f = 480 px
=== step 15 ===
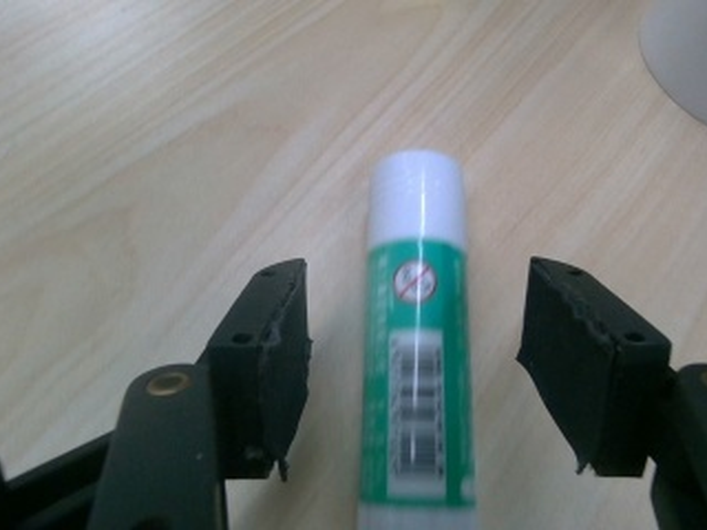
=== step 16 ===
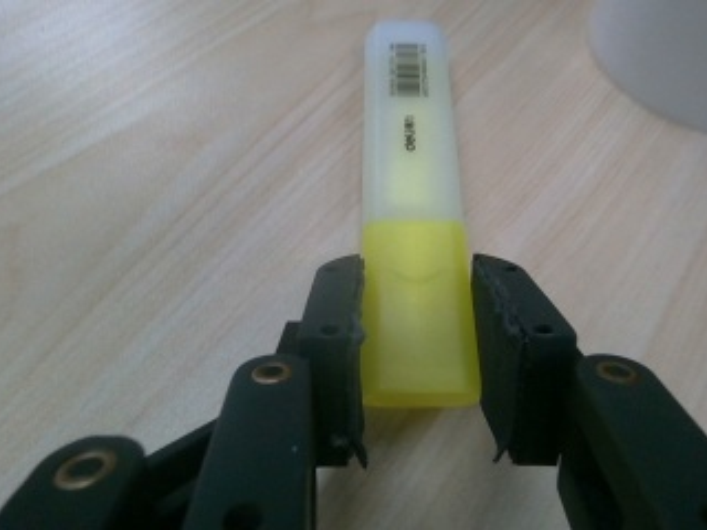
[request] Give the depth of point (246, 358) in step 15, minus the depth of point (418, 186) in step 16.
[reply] -3.7 centimetres.
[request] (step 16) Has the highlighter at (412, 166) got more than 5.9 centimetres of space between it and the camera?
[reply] Yes.
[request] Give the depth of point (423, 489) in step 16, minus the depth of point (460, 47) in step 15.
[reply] -7.0 centimetres.
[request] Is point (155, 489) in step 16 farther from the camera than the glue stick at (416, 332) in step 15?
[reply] No.
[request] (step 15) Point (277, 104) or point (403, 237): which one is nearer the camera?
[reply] Point (403, 237).
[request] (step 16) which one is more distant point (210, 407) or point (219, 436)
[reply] Point (210, 407).
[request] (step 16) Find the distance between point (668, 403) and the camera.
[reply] 6.1 centimetres.
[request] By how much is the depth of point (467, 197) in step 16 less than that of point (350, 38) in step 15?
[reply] 3.3 centimetres.
